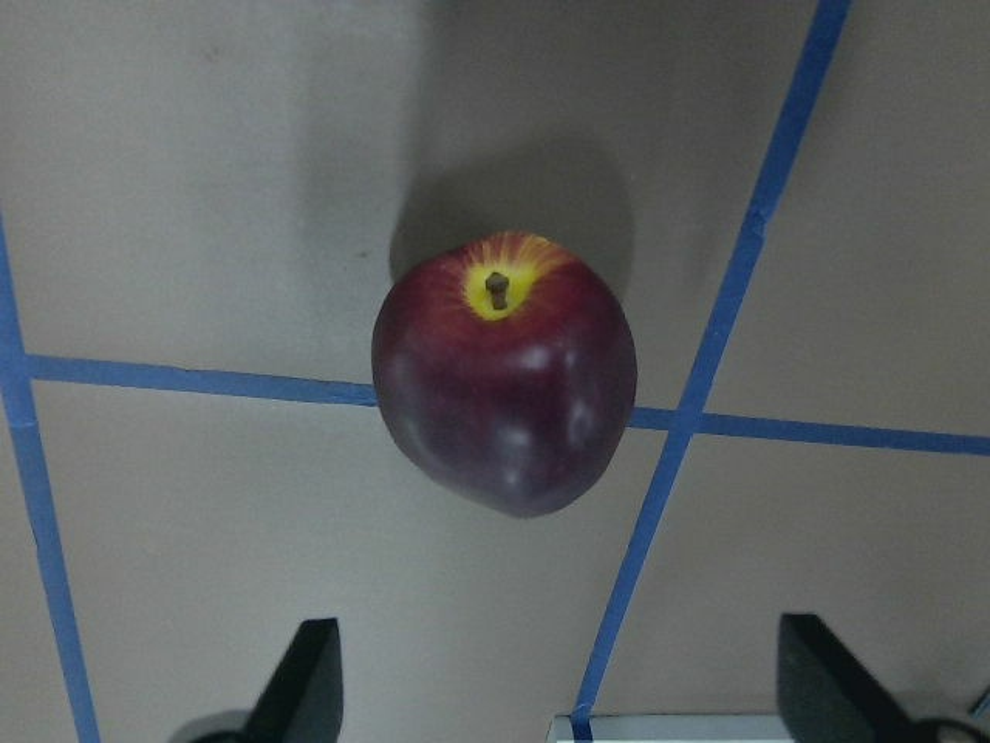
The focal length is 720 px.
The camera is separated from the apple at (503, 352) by 18.5 cm.
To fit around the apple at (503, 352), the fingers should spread 7.6 cm.
